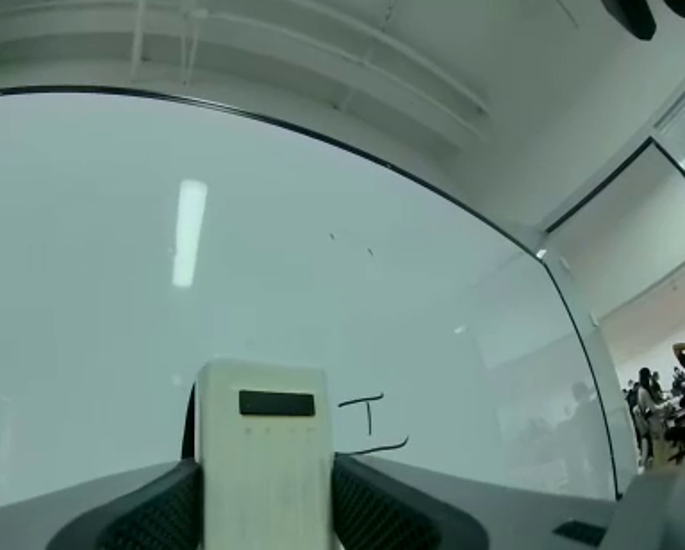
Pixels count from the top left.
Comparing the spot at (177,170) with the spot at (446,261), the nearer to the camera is the spot at (177,170).
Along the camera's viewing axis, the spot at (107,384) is 8.7 cm out.
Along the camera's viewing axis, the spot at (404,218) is 34.6 cm out.
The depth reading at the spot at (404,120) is 203.1 cm.
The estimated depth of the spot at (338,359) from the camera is 17.0 cm.
